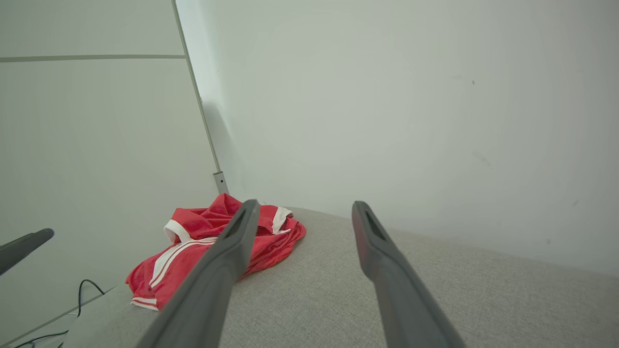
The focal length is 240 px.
1. How much extra depth does the post at (221, 182) have over the surface at (318, 87)? No need to be exact. Write numbers in words.
Forty-two centimetres
2. The surface at (90, 268) or the surface at (341, 264), farther from camera?
The surface at (90, 268)
3. I want to know how far the surface at (103, 257) is from the camera. No need to be exact. Write numbers in words.
Eighty-six centimetres
4. Checking: how far is the surface at (90, 268) from the post at (221, 182)? No need to be exact. Write numbers in words.
Fifty-eight centimetres
5. Depth-wise, the surface at (501, 197) or the surface at (216, 51): which comes first?
The surface at (501, 197)
6. From this vantage point, how far off is the surface at (216, 161)? No need to be exact. Write numbers in words.
One hundred thirteen centimetres
7. Could you work out the distance between the surface at (216, 161) and the surface at (341, 264)? No need to be exact. Write numbers in words.
Ninety-six centimetres
8. Please compute the straight-line distance between the surface at (501, 197) and the surface at (318, 87). No need to be exact. Write numbers in words.
Fifty-five centimetres
